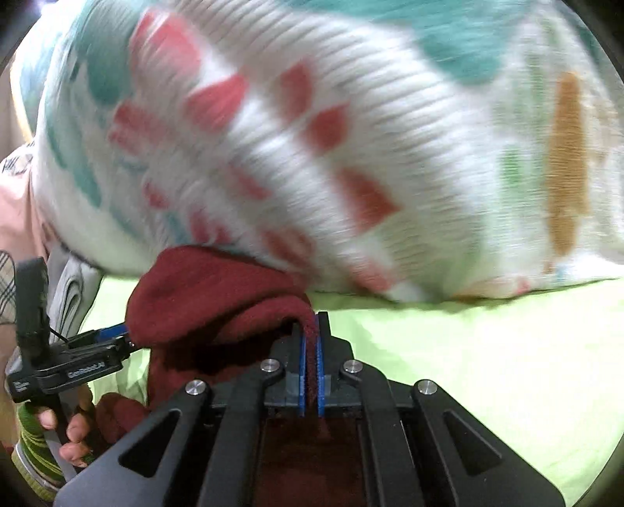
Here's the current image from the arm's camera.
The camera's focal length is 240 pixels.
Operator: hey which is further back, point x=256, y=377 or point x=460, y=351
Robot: Looks like point x=460, y=351.
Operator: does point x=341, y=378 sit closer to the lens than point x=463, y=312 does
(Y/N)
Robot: Y
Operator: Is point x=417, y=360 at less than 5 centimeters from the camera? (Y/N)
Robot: N
